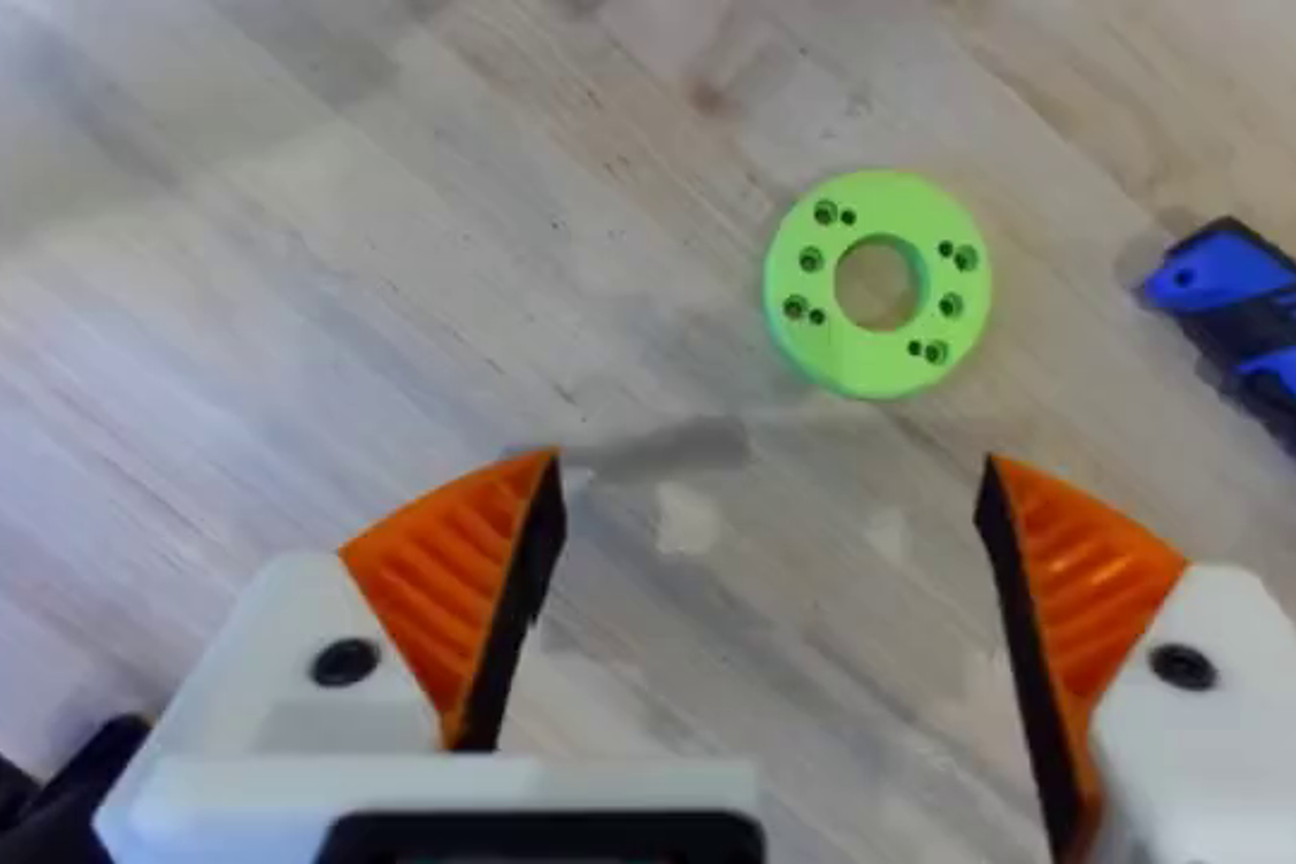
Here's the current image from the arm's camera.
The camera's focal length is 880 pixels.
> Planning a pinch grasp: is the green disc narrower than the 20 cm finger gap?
Yes.
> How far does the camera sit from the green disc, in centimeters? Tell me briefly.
Maybe 35.2 cm.
